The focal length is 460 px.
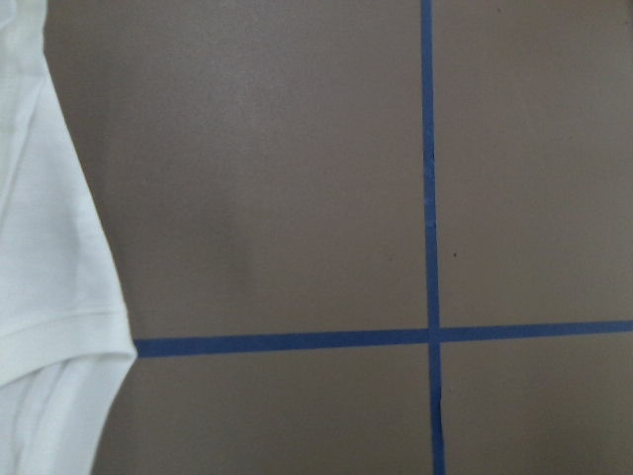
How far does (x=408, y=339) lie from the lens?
306 mm

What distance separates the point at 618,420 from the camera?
384mm

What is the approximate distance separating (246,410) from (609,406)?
12.37 inches

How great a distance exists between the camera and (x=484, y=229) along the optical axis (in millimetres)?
345

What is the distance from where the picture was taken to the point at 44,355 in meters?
0.215

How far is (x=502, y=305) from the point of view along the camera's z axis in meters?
0.344

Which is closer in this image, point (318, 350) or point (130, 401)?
point (130, 401)

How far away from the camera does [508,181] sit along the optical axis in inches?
14.22

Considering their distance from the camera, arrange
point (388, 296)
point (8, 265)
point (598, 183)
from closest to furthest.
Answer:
1. point (8, 265)
2. point (388, 296)
3. point (598, 183)

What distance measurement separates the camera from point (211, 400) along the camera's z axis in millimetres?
249

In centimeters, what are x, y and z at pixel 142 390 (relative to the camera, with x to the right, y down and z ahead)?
(-9.0, 7.9, 23.5)

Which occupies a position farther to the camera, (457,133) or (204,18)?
(457,133)

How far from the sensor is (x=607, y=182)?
413 mm

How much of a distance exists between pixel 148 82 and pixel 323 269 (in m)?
0.147

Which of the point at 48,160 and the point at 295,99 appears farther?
the point at 295,99

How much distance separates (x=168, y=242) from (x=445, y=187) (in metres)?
0.198

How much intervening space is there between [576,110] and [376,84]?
0.684ft

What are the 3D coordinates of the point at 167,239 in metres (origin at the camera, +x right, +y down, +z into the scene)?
(-0.082, 0.002, 0.249)

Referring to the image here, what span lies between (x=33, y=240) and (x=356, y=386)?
0.197 m

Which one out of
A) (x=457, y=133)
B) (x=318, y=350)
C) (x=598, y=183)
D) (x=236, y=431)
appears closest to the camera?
(x=236, y=431)

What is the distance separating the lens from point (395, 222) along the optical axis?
1.024 ft

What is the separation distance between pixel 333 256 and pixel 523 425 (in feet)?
0.650

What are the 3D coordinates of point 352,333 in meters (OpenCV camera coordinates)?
(0.022, 0.062, 0.289)
